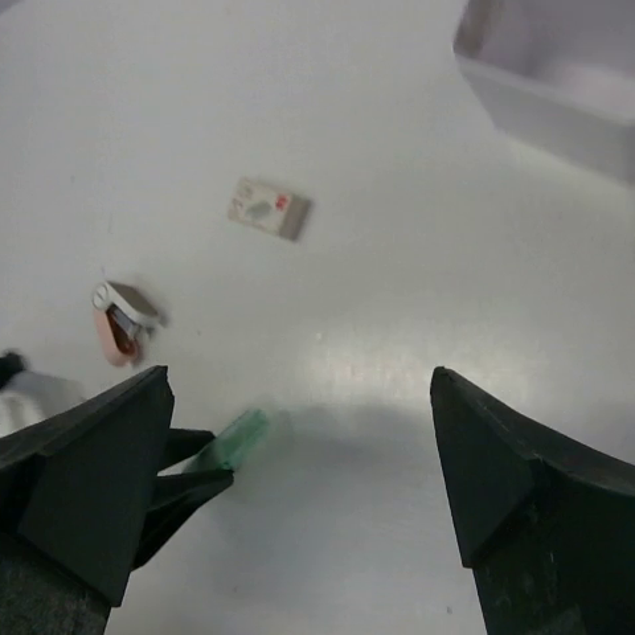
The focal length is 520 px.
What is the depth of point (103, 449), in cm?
10.3
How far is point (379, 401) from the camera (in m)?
0.305
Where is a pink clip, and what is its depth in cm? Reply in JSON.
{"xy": [123, 322], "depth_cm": 41.0}
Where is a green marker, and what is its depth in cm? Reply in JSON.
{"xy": [237, 437], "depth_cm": 34.1}
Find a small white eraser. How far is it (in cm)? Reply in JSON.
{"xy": [269, 208], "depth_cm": 35.1}
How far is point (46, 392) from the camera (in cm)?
19.6
